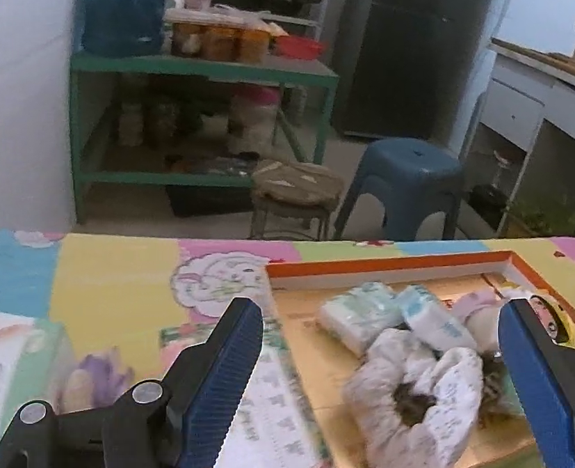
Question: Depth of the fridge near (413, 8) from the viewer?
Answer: I'd say 199.3 cm.

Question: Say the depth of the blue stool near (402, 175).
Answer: Somewhere near 114.4 cm.

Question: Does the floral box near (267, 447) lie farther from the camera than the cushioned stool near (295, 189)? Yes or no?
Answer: No.

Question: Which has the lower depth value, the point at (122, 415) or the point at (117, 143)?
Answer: Pretty sure it's the point at (122, 415).

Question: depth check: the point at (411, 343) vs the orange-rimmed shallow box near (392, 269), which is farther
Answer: The orange-rimmed shallow box near (392, 269) lies farther out.

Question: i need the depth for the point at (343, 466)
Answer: 25.4 cm from the camera.

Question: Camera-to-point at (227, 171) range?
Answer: The camera is 150.8 cm from the point at (227, 171).

